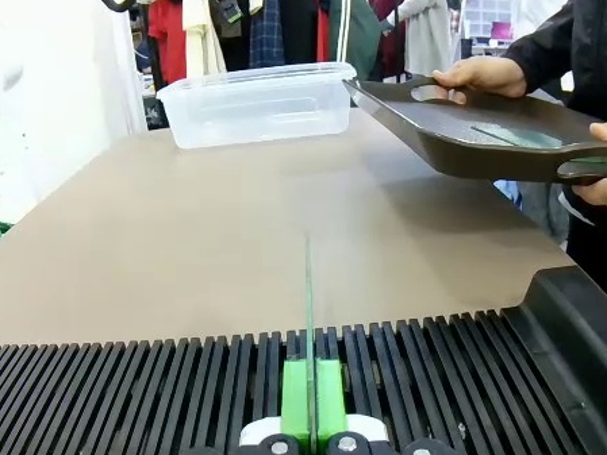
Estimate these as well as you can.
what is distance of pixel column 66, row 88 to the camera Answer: 178.7 centimetres
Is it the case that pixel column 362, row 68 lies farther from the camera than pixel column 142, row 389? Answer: yes
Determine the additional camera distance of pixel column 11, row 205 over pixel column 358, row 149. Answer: 16.3 centimetres
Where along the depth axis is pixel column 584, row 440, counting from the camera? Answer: 17.3 centimetres
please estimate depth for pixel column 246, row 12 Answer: 180.7 centimetres
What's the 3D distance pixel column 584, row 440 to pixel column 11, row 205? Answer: 99.4 centimetres
